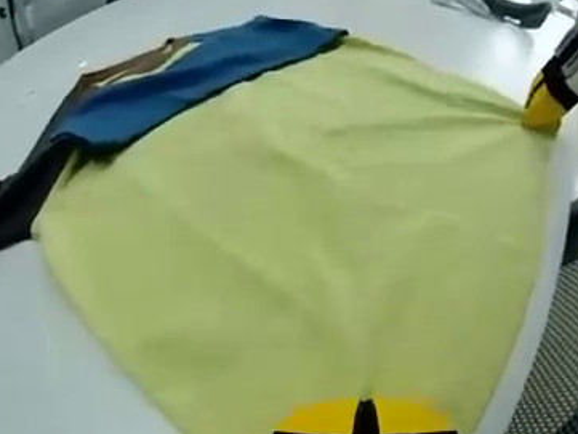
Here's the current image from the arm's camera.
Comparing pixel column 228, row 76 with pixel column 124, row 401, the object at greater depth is pixel column 228, row 76.
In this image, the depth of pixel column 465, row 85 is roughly 28 centimetres.
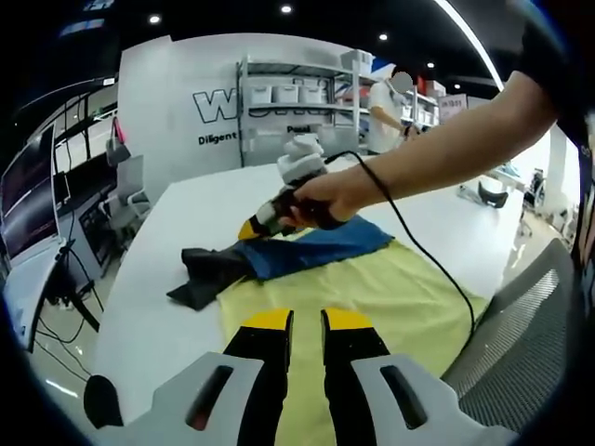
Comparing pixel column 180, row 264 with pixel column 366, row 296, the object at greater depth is pixel column 180, row 264.
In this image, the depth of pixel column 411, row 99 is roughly 290 centimetres.
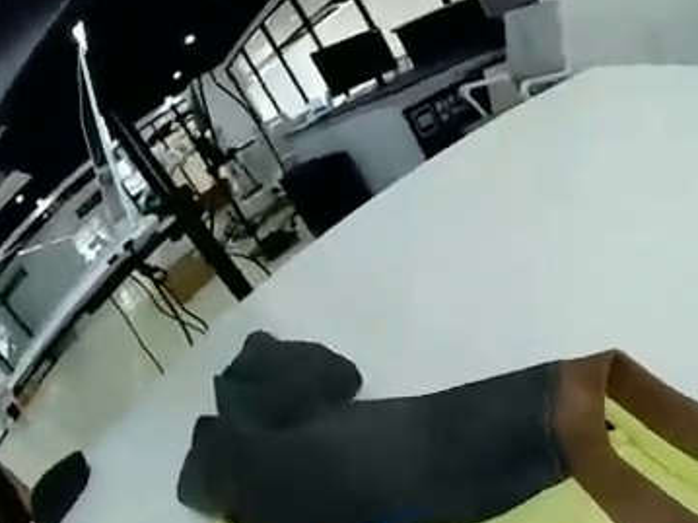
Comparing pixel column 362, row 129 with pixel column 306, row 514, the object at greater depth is pixel column 362, row 129.
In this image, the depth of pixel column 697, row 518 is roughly 7 centimetres.
